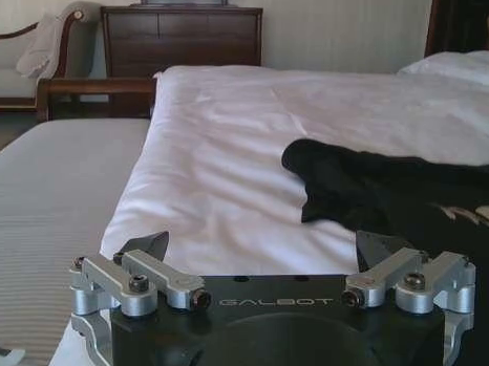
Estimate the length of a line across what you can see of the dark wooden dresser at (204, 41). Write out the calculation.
Actual size ≈ 113.5 cm
Edge pixels: (104, 41), (260, 41)
Apparent size = 260 - 104 = 156 px
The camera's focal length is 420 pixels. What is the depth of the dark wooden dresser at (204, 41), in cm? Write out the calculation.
Depth = focal length · actual size / apparent size = 420 · 113.5 / 156 = 305.6 cm
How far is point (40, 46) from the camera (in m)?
2.943
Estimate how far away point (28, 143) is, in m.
1.270
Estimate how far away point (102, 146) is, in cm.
125.7
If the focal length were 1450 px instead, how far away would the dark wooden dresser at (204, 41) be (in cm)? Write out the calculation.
Depth = focal length · actual size / apparent size = 1450 · 113.5 / 156 = 1055.0 cm
